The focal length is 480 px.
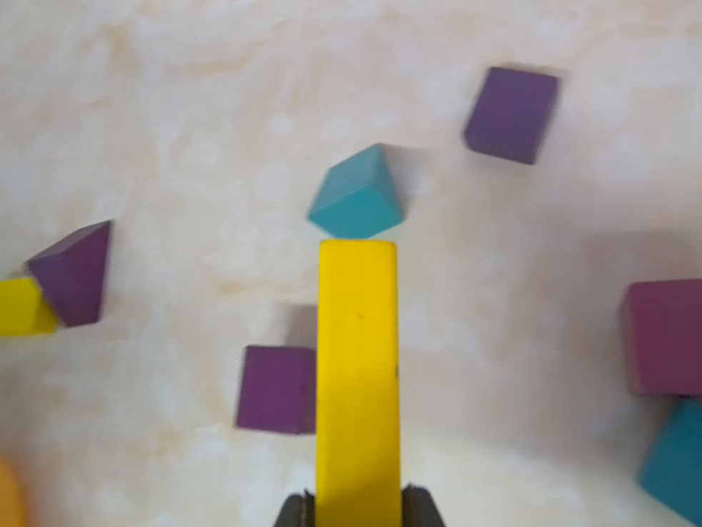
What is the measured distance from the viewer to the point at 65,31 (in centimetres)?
36.8

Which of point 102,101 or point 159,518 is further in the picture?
point 102,101

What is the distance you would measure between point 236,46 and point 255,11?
2.4 centimetres

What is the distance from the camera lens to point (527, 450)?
0.168 metres

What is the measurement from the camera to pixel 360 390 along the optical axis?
87 mm

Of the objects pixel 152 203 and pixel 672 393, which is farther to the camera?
pixel 152 203

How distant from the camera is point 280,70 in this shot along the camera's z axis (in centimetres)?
26.6

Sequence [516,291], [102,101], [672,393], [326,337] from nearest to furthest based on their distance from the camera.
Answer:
1. [326,337]
2. [672,393]
3. [516,291]
4. [102,101]

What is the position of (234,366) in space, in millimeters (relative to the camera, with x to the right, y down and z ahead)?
(-55, 45, 228)

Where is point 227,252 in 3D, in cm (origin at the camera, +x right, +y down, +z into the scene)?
(-6.3, -0.6, 24.7)

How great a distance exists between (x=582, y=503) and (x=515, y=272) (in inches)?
2.99

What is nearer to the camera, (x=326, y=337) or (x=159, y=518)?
(x=326, y=337)

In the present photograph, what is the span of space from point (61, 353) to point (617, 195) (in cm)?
29.0

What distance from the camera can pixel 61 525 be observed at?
0.799ft

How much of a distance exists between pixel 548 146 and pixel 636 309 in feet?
0.256

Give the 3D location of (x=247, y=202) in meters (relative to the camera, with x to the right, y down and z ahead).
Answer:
(-0.054, -0.030, 0.250)

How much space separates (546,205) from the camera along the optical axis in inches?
7.36

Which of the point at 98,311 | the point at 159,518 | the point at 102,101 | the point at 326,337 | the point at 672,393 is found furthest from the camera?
the point at 102,101

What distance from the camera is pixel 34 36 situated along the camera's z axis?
386 millimetres

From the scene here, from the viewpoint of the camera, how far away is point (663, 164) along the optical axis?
174 millimetres

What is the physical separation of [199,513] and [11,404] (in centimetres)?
14.7

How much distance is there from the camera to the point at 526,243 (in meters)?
0.186

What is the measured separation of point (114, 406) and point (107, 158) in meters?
0.146
